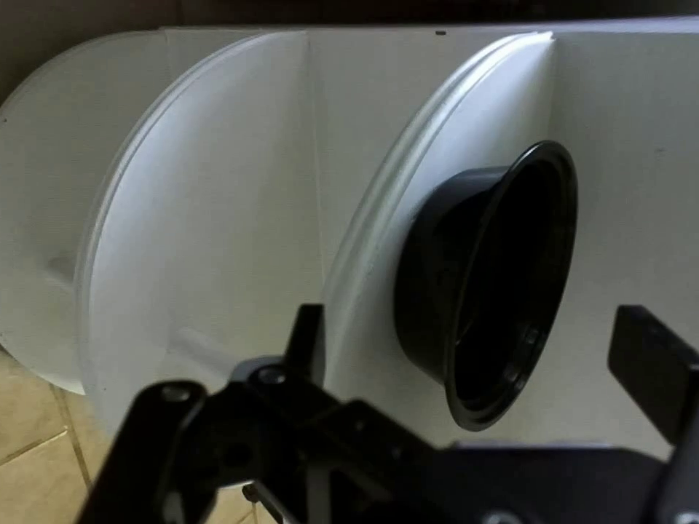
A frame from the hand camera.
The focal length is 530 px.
Range to pixel (287, 215), in inches?

Roughly 23.7in from the viewpoint.

I want to know how far pixel (603, 83) is from pixel (343, 300). Answer in inches.

Somewhere around 10.5in.

What depth does the camera see pixel (246, 215) at, in inches?

Maybe 21.9in.

